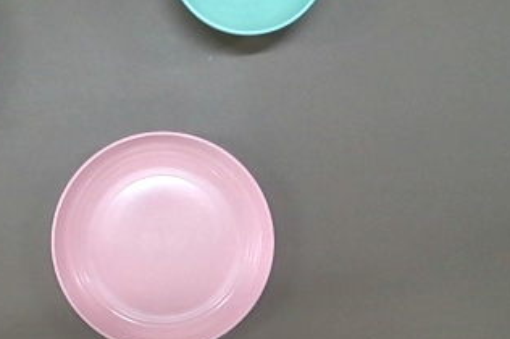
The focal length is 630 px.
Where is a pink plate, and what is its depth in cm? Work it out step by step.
Location: (163, 225)
Edge pixels: (52, 242), (273, 242)
Span in the image = 273 - 52 = 221 px
Physical span ~ 19.7 cm
Distance = focal length * physical span / span in the image = 630 * 19.7 / 221 = 56.2 cm
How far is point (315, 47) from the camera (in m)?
0.567
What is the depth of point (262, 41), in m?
0.567
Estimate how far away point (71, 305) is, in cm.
58.6
